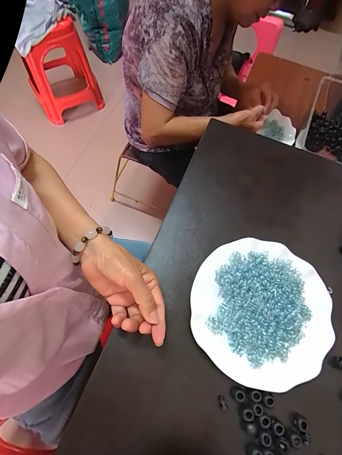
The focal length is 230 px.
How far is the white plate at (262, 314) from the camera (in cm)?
32.1
